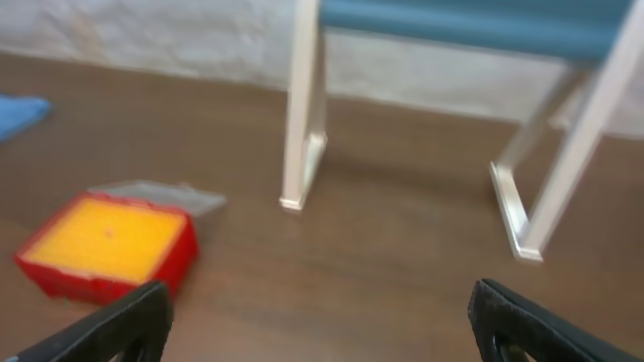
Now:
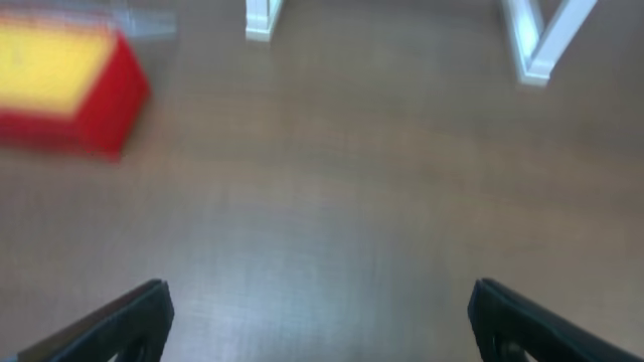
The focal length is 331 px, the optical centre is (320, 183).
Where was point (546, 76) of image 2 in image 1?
[539, 258]
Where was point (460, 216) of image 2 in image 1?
out of view
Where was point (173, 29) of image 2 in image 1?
[224, 202]
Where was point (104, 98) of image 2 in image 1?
[168, 265]
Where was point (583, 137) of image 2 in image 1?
[580, 315]
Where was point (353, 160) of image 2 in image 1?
[368, 328]
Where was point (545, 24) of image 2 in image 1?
[532, 204]
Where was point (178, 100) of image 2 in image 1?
[222, 261]
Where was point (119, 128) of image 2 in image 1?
[172, 287]
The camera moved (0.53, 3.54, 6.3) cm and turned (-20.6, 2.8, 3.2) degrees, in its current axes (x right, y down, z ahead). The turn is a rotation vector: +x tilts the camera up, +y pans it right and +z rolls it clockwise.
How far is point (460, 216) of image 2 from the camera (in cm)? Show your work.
Match in image 1: out of view, so can't triangulate
Estimated depth ≈ 25.7 cm
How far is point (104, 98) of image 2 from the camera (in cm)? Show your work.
Match in image 1: (168, 265)
Lens distortion: small
Corrected for the turn = (168, 265) rotated by (20.6, -2.8, -3.2) degrees = (154, 153)
Shift in y = 153 - 98 = 55 px
Pixels from centre = 153 - 183 = -30 px
Depth = (focal length × move down - pixels from centre × move ahead) / shift = (331 × 3.54 - (-30) × 6.3) / 55 = (1171.74 - (-189)) / 55 = 1360.74 / 55 = 24.7 cm
